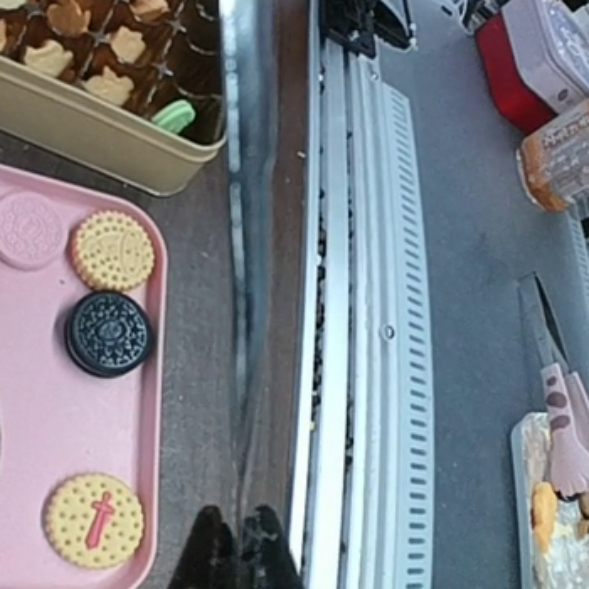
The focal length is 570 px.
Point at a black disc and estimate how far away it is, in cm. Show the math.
Pixel: (108, 330)
Edges: (77, 304), (138, 364)
Apparent size = √((138 − 77)² + (364 − 304)²) = 86 px
Physical size ≈ 4.4 cm
Distance = focal length × physical size ÷ apparent size = 570 × 4.4 ÷ 86 = 29.2 cm
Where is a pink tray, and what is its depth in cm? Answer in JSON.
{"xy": [71, 423], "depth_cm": 26.7}
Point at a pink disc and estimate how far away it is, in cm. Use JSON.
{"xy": [26, 231], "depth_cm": 29.1}
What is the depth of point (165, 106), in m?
0.343
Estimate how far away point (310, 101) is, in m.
0.483
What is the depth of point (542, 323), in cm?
50.4
